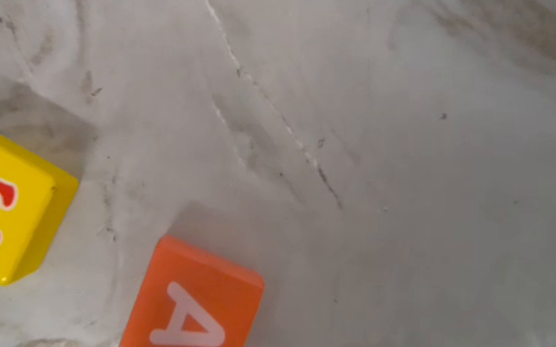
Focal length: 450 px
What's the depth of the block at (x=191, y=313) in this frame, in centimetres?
11.4 centimetres
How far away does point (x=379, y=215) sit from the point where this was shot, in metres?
0.136 metres
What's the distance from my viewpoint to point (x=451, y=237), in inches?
5.4 inches
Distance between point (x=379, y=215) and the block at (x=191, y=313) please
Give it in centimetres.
5.9 centimetres
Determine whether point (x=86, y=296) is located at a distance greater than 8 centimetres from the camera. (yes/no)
Yes
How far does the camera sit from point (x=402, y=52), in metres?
0.138 metres
